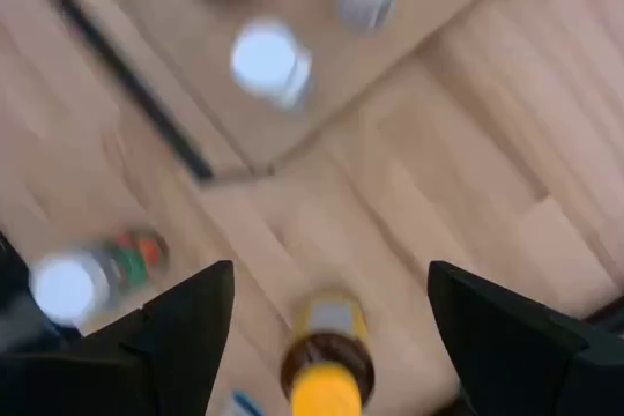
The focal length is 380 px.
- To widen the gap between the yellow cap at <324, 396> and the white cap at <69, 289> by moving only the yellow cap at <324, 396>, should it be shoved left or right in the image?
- Right.
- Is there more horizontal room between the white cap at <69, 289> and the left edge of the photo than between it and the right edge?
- No.
